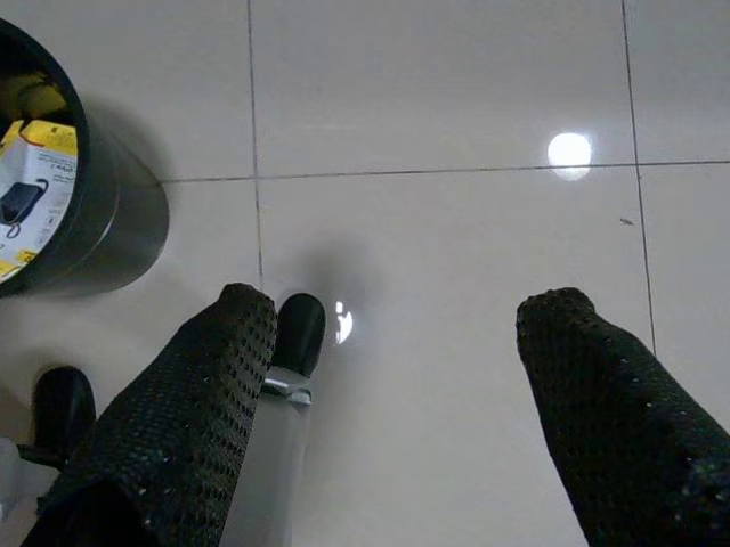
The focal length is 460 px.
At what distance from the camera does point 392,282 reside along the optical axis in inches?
25.24

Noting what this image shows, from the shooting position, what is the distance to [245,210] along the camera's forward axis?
63.6 cm

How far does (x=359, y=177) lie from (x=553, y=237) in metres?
0.287

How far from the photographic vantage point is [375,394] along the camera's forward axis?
0.633 meters

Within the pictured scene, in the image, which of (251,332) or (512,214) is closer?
(251,332)

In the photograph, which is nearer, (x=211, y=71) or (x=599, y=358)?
(x=599, y=358)

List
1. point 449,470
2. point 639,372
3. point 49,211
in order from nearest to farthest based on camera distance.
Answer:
point 639,372, point 49,211, point 449,470

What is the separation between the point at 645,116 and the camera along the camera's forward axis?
0.678 meters

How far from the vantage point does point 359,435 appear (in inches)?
24.74

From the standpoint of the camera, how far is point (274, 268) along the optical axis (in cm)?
63.7

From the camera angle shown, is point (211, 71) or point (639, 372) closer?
point (639, 372)

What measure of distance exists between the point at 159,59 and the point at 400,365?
1.762 ft

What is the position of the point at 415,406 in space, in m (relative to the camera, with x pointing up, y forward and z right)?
(-0.189, 0.634, 0.069)

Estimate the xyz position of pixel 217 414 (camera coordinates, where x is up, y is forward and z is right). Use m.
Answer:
(-0.021, 0.066, -0.021)

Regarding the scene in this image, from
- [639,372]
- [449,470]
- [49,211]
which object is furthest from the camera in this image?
[449,470]

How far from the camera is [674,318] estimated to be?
66.6cm

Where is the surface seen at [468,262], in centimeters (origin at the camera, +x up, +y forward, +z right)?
(0.8, 64.5, 14.4)

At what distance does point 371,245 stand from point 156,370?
57.7 centimetres

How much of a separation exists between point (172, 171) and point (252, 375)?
0.616 metres

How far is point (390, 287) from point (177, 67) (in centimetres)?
42.4

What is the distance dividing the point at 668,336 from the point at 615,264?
0.420 feet

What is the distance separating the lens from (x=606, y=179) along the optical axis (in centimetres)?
67.3

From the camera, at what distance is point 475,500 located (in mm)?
632
